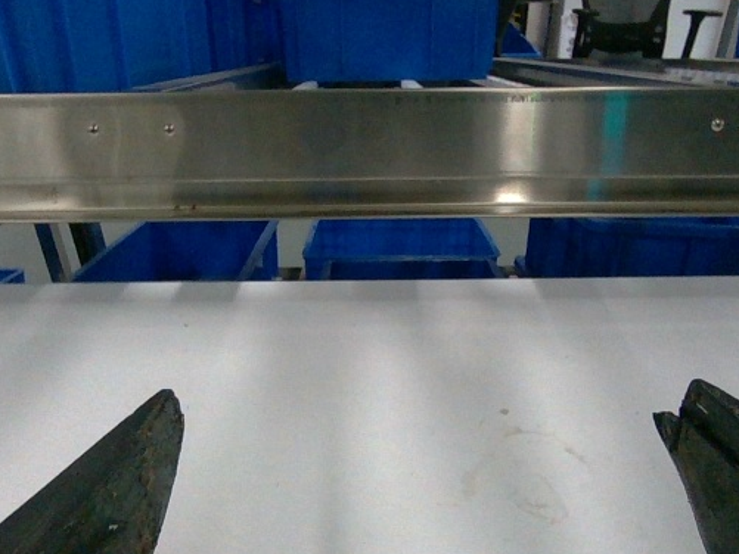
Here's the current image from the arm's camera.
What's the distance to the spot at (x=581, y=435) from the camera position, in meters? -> About 0.379 m.
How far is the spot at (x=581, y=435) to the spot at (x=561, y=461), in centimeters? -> About 2.9 cm.
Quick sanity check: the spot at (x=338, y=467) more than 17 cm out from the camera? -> Yes.
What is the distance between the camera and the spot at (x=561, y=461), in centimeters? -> About 36.0 cm.
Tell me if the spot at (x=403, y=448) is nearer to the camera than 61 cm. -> Yes.
